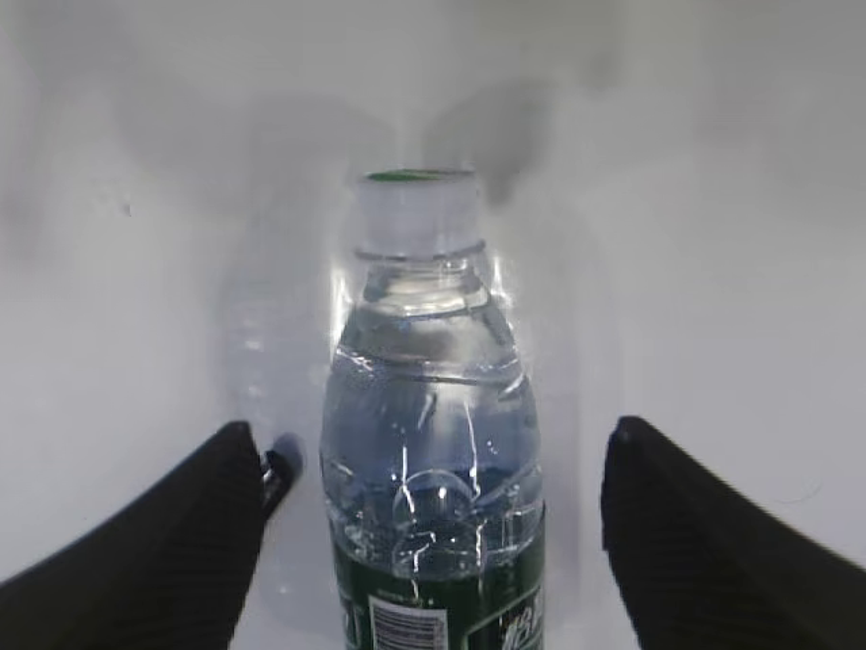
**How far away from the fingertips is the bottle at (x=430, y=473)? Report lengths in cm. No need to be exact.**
4

